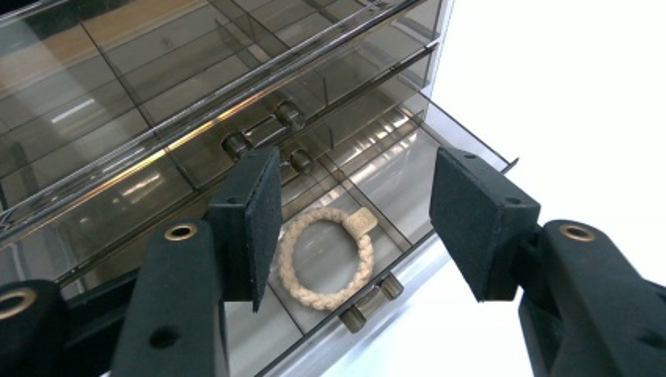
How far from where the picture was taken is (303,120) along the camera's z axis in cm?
14.5

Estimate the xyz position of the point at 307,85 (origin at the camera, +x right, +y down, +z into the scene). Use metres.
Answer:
(-0.011, -0.044, 0.146)

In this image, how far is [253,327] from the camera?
183mm

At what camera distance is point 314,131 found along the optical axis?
171mm

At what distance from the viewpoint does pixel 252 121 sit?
0.139m

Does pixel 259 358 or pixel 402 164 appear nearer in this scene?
pixel 259 358

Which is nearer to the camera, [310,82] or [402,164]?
[310,82]

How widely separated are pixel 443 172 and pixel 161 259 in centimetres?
8.0

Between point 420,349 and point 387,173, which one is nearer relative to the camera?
point 420,349

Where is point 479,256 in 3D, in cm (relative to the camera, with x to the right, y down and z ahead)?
(3.7, 1.7, 8.5)

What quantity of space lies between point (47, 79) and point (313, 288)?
19.0cm

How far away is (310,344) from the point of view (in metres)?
0.178

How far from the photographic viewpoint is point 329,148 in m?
0.192

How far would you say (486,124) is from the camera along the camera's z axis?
246 mm

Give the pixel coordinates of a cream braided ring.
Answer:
(324, 253)

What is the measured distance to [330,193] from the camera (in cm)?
22.1

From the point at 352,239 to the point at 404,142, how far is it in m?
0.081

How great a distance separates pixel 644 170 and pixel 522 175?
0.077 metres
